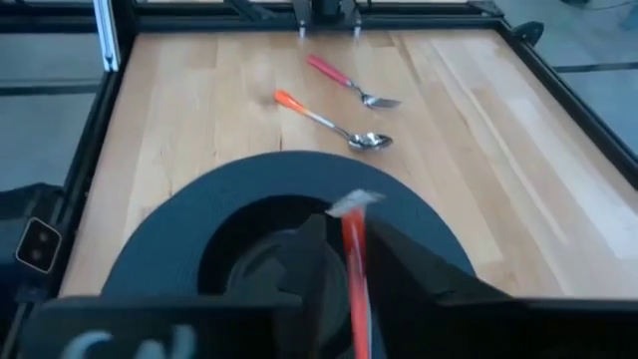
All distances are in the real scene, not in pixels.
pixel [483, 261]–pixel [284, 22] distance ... 56 cm
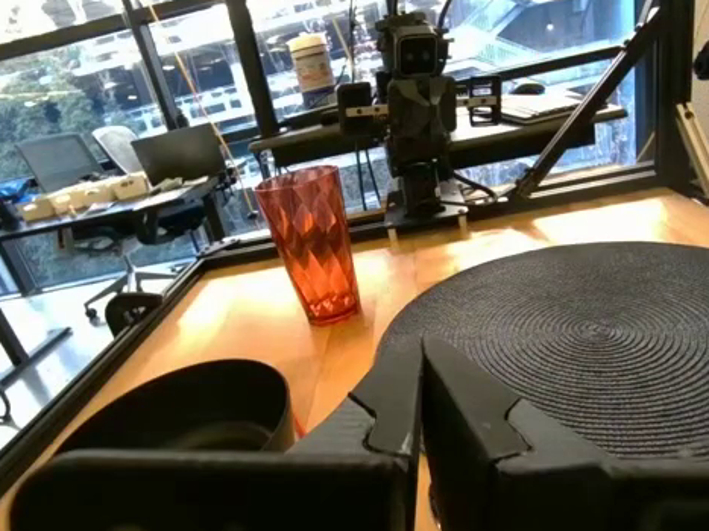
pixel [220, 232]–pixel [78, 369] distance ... 109 cm
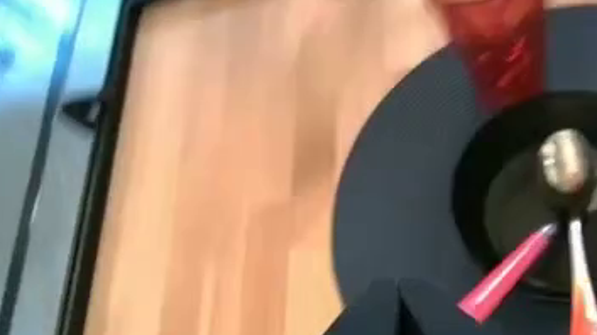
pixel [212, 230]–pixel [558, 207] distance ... 33 cm
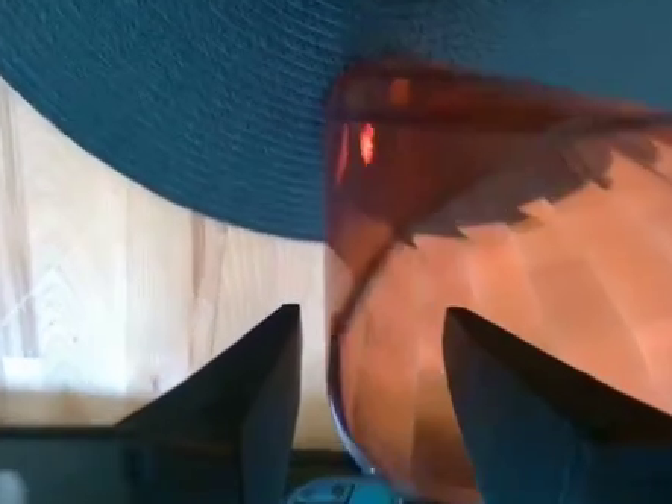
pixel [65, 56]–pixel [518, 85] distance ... 20 cm
